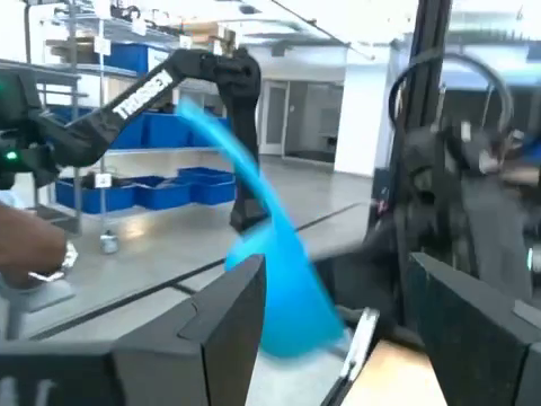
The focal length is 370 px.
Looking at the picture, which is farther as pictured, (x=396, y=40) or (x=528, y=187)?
(x=396, y=40)

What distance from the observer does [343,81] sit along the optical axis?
5.454 metres

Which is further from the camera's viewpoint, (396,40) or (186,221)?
(396,40)

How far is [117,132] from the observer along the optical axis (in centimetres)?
51.5

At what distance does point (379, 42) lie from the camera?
197.16 inches

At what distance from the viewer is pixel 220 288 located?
0.080m

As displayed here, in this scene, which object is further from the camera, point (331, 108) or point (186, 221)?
point (331, 108)

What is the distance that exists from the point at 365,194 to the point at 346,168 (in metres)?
0.753

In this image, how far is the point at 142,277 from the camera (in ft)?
8.288

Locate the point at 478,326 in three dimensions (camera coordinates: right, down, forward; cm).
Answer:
(4.0, 2.4, 6.7)

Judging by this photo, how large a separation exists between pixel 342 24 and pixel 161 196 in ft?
11.896

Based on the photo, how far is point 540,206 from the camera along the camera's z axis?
0.614ft

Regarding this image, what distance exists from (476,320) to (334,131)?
5793 millimetres

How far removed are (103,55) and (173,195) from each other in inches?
50.06

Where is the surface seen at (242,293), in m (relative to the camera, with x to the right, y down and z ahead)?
(-0.006, 0.020, 0.079)

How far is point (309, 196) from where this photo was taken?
4914mm

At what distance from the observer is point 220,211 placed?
4257 millimetres
